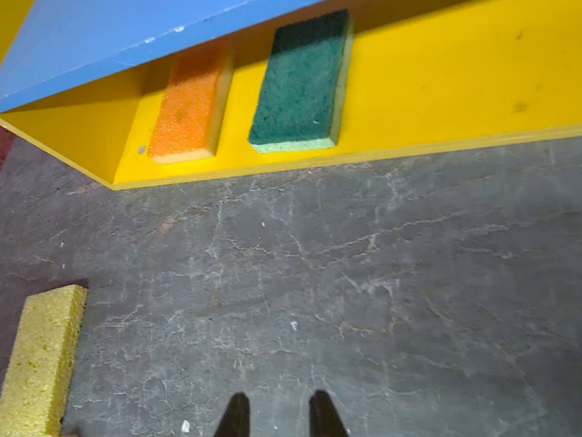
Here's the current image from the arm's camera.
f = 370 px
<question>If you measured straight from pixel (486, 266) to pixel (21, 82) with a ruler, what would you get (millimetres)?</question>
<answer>332</answer>
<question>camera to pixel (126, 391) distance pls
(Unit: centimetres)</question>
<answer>29.2</answer>
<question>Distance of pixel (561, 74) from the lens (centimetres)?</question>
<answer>22.5</answer>
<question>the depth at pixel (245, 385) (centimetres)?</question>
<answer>25.2</answer>
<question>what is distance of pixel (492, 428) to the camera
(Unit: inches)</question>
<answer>7.5</answer>
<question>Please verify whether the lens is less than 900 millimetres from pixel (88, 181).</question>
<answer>Yes.</answer>
